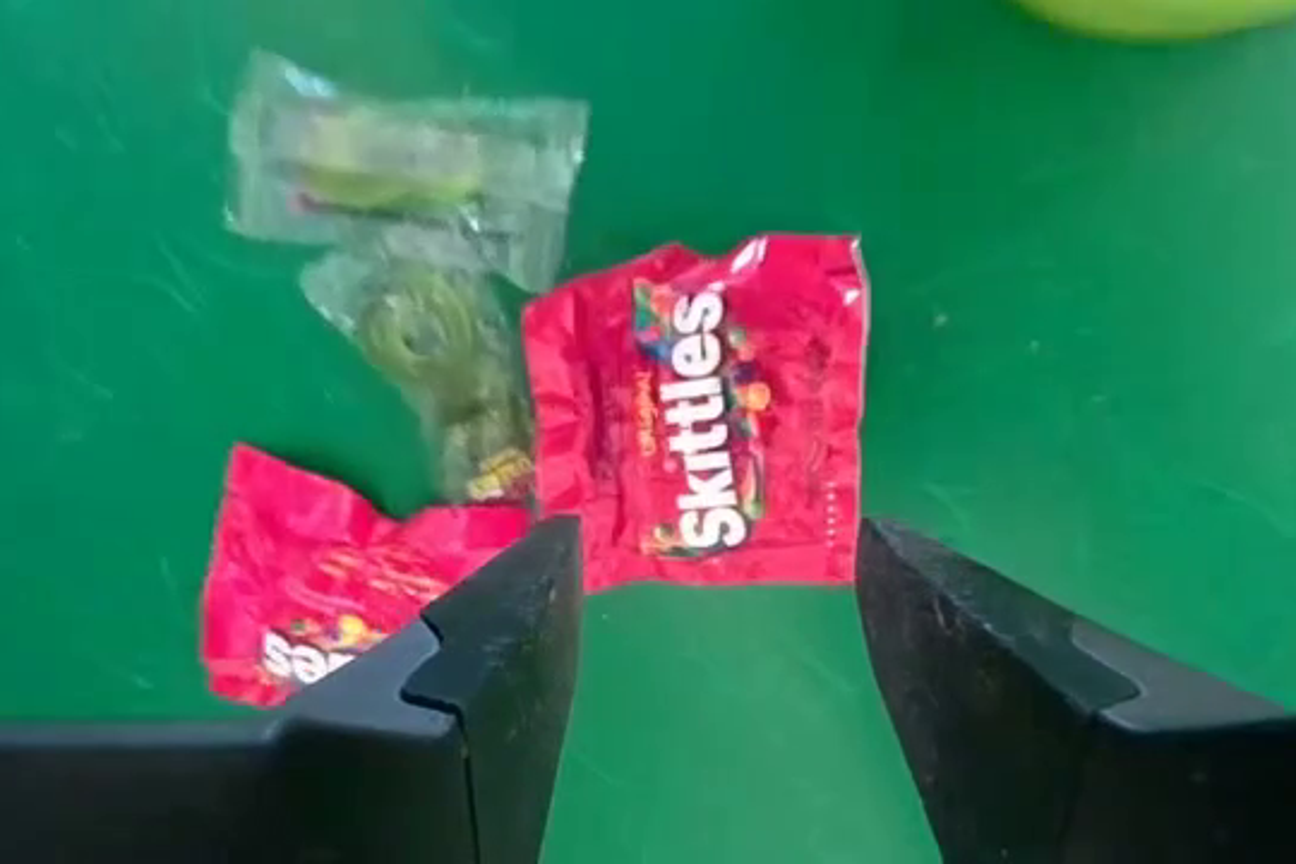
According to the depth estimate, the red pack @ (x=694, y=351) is 16.9cm from the camera.
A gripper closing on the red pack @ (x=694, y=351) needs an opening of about 7.1cm.
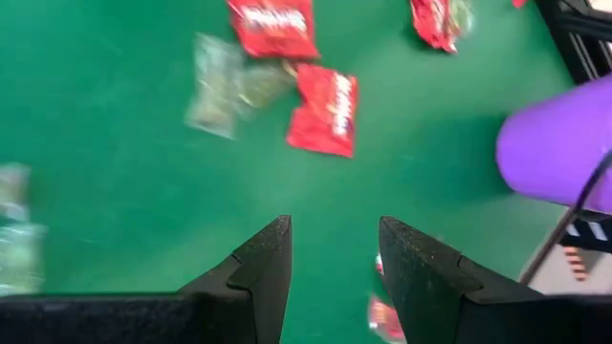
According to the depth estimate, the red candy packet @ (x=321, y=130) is 29.2cm from the camera.
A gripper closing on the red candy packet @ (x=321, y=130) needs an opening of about 5.5cm.
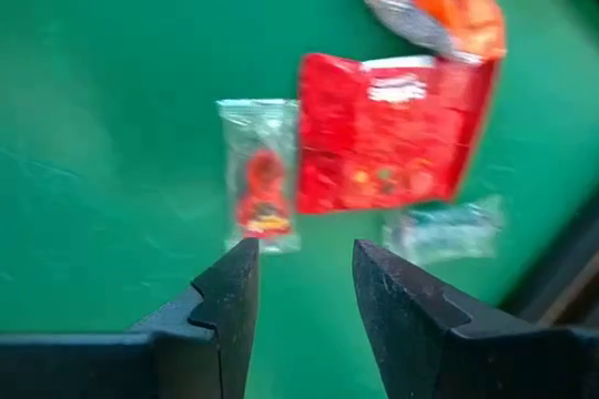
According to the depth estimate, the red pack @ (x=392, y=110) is 17.3cm from the camera.
